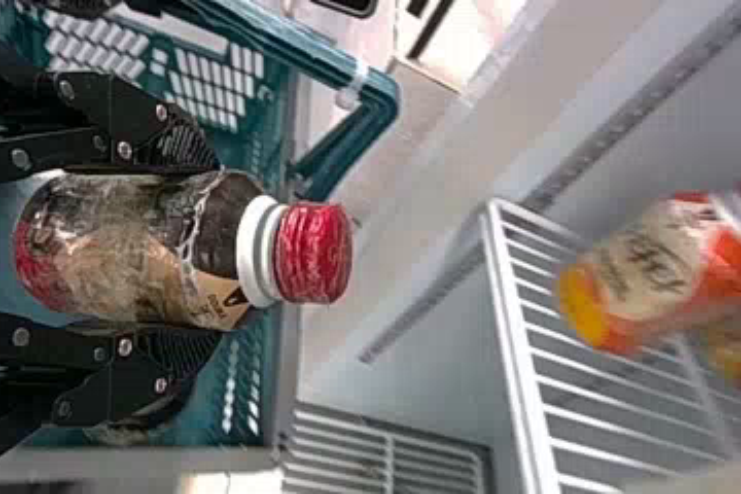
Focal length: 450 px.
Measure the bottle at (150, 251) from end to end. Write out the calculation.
Physical size ≈ 13.4 cm
Edge pixels: (15, 251), (350, 251)
Size in pixels = 350 − 15 = 335 px
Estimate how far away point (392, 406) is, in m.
0.637
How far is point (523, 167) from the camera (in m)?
0.322
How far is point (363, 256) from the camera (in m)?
0.408
